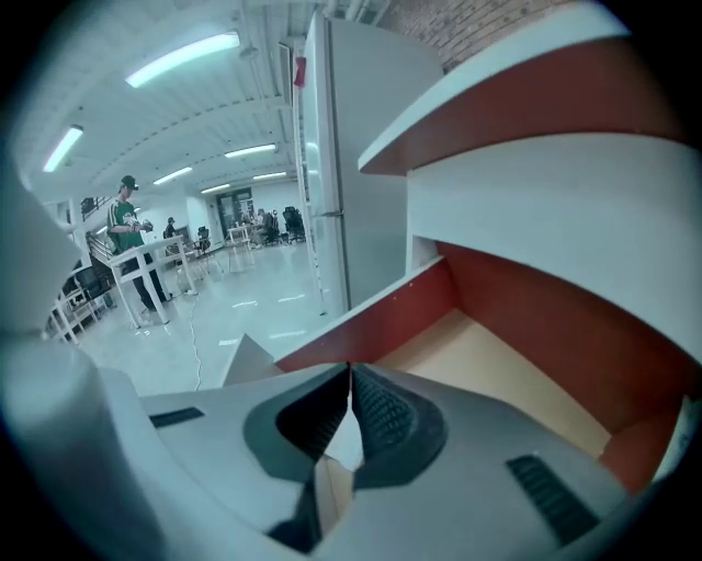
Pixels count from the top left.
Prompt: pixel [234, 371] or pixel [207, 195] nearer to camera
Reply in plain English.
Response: Pixel [234, 371], it seems.

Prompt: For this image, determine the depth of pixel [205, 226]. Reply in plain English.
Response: I'd say 3.390 meters.

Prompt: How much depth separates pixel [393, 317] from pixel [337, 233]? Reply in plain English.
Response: About 0.279 meters.

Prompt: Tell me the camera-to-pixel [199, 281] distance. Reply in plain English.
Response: 2.210 meters.

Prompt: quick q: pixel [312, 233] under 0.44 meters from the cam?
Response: Nope

